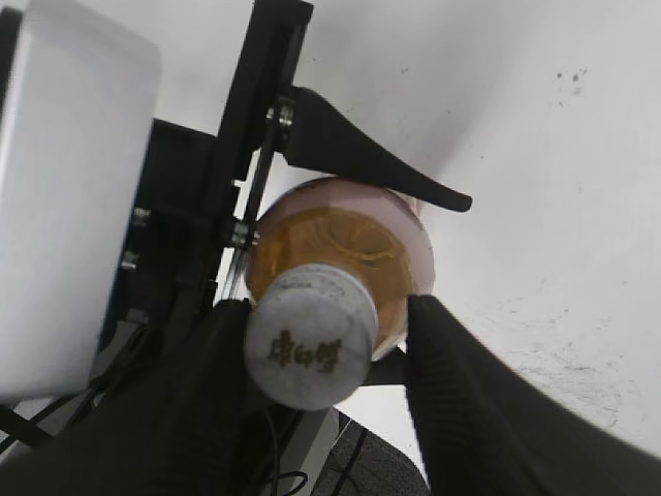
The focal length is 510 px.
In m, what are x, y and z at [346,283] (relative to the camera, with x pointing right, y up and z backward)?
(0.003, -0.013, -0.122)

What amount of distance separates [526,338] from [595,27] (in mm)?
193

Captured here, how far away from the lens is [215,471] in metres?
0.090

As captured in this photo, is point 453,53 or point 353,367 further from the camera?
point 453,53

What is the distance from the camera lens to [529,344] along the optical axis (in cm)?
33.2

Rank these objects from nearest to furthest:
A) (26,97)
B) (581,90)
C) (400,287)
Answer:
(26,97) → (400,287) → (581,90)

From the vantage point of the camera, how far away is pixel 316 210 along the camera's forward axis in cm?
15.9

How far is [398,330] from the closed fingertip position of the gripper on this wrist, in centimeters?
4.3

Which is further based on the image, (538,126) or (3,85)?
(538,126)

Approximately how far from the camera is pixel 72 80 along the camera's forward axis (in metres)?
0.086

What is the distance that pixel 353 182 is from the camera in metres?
0.172

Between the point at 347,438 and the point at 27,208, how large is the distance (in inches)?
41.43

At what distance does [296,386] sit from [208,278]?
0.054 meters

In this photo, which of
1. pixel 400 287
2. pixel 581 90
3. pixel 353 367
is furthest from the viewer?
pixel 581 90

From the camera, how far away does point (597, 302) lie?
12.76 inches

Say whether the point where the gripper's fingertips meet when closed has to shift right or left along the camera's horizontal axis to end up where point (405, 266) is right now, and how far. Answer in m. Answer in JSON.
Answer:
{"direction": "right", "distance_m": 0.024}

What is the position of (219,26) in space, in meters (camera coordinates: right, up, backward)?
(-0.069, 0.124, -0.312)

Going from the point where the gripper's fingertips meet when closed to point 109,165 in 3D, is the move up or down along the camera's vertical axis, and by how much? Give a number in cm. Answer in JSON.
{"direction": "up", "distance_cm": 3.7}

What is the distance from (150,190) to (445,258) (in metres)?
0.218

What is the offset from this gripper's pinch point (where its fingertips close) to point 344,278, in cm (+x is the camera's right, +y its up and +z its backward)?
(0.4, 1.3, -0.2)

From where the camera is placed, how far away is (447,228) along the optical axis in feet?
1.060

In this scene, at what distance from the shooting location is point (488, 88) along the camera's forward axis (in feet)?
1.005

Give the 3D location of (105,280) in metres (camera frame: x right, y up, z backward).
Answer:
(-0.042, -0.010, -0.095)

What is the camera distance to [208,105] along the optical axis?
0.321 metres

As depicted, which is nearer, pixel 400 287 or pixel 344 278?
pixel 344 278

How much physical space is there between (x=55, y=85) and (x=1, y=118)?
10 millimetres

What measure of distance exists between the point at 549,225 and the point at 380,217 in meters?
0.197
